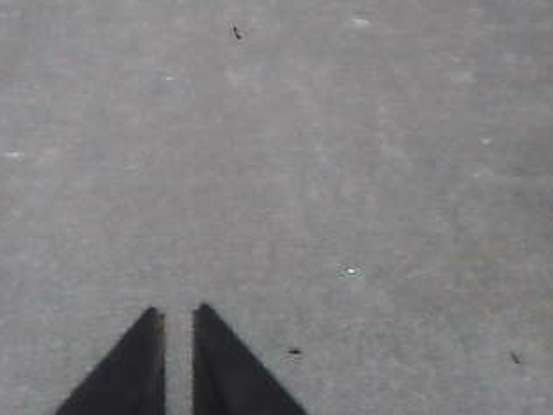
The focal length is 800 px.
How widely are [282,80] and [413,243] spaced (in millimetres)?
139

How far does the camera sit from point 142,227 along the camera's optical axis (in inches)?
12.79

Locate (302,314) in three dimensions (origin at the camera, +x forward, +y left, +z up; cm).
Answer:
(29.3, -0.9, -3.8)

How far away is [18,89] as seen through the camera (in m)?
0.41

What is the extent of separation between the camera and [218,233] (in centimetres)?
32.6

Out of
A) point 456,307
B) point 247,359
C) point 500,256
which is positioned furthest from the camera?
point 500,256

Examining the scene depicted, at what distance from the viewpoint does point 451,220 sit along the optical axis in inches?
13.48

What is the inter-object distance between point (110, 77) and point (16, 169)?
0.09 meters

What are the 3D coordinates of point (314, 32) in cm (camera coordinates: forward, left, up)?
(47.8, -2.3, 10.4)

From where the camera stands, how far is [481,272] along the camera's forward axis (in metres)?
0.32

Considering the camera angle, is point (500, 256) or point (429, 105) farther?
point (429, 105)

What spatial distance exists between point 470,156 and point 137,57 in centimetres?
18.6

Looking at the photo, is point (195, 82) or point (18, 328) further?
point (195, 82)

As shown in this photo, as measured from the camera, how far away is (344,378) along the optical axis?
0.27 metres

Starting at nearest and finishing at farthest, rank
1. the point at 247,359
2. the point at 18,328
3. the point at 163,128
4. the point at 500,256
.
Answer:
1. the point at 247,359
2. the point at 18,328
3. the point at 500,256
4. the point at 163,128

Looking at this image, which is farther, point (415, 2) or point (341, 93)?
point (415, 2)

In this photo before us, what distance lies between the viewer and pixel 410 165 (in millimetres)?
373

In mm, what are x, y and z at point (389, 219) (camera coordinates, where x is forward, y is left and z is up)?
(341, -46, -4)

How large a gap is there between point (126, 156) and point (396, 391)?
0.536 feet

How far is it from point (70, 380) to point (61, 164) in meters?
0.12

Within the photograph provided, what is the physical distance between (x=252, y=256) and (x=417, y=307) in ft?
0.21

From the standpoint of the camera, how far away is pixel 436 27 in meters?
0.49

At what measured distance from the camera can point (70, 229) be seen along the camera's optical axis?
0.32 m
